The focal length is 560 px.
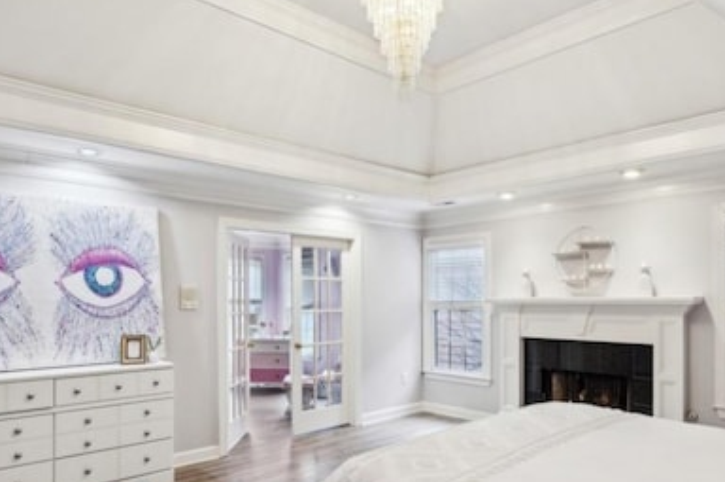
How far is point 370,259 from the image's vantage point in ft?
20.2

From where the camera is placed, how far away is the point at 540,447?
250 centimetres

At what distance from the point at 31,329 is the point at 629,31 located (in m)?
4.43

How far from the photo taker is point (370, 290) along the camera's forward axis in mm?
6098

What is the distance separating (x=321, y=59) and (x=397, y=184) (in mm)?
1618

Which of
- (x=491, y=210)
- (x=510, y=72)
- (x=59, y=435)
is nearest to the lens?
(x=59, y=435)

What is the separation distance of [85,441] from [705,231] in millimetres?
4821

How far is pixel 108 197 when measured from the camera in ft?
14.3

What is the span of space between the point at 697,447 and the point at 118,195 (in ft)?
13.5

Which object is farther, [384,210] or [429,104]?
[384,210]

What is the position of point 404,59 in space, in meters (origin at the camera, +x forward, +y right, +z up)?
(3.20, 0.24, 1.00)

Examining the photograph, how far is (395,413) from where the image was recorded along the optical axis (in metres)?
6.18

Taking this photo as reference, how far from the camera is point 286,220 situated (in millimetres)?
5421

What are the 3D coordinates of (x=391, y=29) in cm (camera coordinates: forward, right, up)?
(315, 16, 115)

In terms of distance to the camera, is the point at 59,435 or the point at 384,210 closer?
the point at 59,435

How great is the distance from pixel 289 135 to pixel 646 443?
3271 mm

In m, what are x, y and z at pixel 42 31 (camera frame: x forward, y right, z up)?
(3.18, -1.75, 1.14)

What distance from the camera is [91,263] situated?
4.14 m

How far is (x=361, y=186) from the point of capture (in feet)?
16.9

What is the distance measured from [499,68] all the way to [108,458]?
13.1 feet

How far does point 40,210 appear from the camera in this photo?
13.0 feet

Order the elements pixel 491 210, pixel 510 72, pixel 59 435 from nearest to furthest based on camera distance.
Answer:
pixel 59 435 < pixel 510 72 < pixel 491 210

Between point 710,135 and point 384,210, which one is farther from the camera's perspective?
point 384,210
